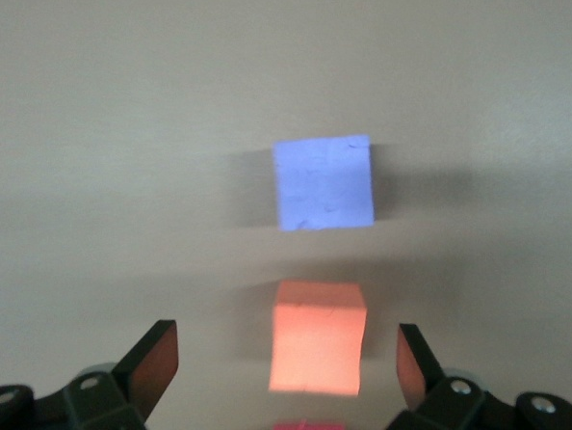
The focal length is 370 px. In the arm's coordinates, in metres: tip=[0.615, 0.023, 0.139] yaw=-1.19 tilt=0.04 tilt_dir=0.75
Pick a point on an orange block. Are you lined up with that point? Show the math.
Orange block: pixel (318, 335)
Going straight down, the gripper lands at: (301, 270)
Offset right in the picture ≈ 0.013 m
Offset up in the picture ≈ -0.032 m
Picture right, in the arm's axes = (cos(yaw), sin(yaw)) = (cos(-1.19), sin(-1.19)) = (0.372, -0.928)
Picture up, in the arm's axes = (-sin(yaw), cos(yaw)) = (0.928, 0.372)
Move = offset right × picture right + offset up × picture up = 0.013 × (0.372, -0.928) + (-0.032) × (0.928, 0.372) = (-0.025, -0.024) m
Goal = tip + move = (0.615, 0.023) + (-0.025, -0.024) = (0.590, -0.001) m
Length of the move = √((-0.025)² + (-0.024)²) = 0.035 m
Lined up (within 0.02 m)? 0.035 ≥ 0.02, so no
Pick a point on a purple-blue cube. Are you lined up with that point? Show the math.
Purple-blue cube: pixel (325, 182)
Going straight down, the gripper lands at: (301, 270)
Offset right in the picture ≈ 0.020 m
Offset up in the picture ≈ 0.071 m
Picture right, in the arm's axes = (cos(yaw), sin(yaw)) = (cos(-1.19), sin(-1.19)) = (0.372, -0.928)
Picture up, in the arm's axes = (-sin(yaw), cos(yaw)) = (0.928, 0.372)
Move = offset right × picture right + offset up × picture up = 0.020 × (0.372, -0.928) + 0.071 × (0.928, 0.372) = (0.073, 0.008) m
Goal = tip + move = (0.615, 0.023) + (0.073, 0.008) = (0.688, 0.031) m
Length of the move = √(0.073² + 0.008²) = 0.073 m
Lined up (within 0.02 m)? 0.073 ≥ 0.02, so no
